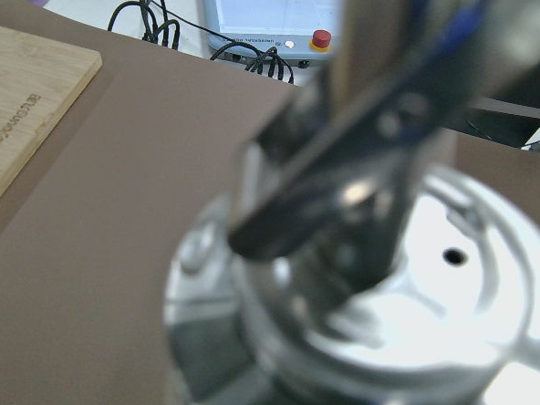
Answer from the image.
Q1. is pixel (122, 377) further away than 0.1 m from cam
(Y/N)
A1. Y

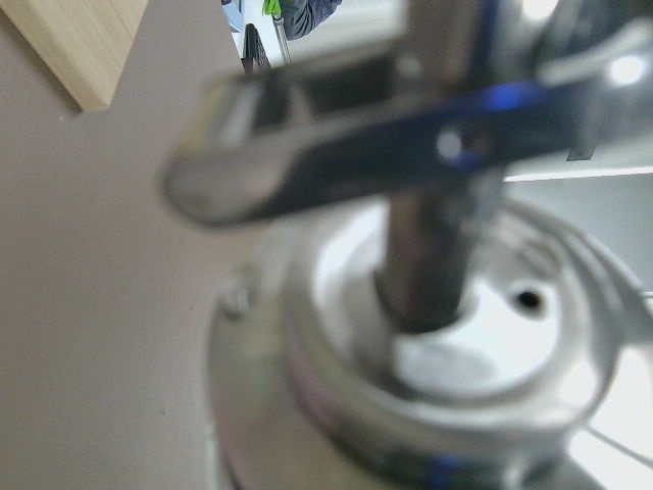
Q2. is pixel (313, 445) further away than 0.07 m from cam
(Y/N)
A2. Y

